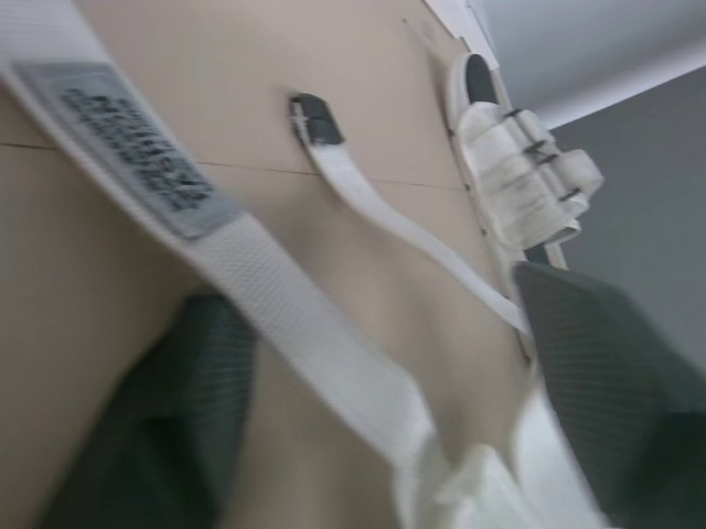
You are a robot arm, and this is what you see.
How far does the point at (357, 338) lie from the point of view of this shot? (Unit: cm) It's roughly 9.3 cm from the lens.
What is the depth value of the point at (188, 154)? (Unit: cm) Its depth is about 8.6 cm.
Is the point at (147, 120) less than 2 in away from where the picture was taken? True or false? false
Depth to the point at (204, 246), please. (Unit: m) About 0.077 m from the camera.
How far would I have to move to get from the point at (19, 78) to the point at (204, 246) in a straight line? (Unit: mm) Somewhere around 38 mm.
